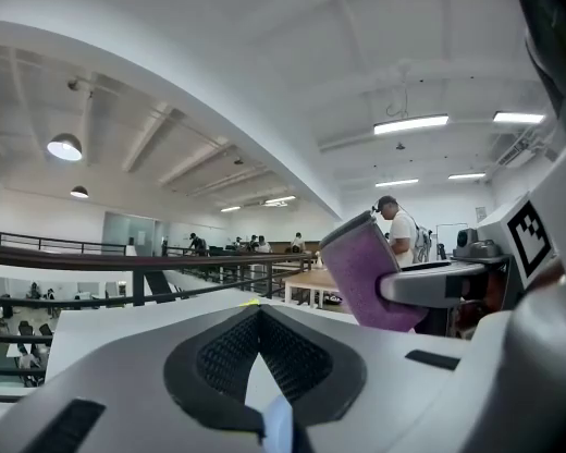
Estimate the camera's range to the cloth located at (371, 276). Roughly 0.16 m
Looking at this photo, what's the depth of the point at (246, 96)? Roughly 1.54 m
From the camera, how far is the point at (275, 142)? Roughly 2.02 m
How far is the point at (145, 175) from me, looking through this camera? Roughly 4.74 m
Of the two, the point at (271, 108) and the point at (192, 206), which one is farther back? The point at (192, 206)
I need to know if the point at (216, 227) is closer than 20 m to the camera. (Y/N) Y
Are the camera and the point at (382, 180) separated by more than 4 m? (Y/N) Y
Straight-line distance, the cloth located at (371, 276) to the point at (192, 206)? Roughly 7.15 m
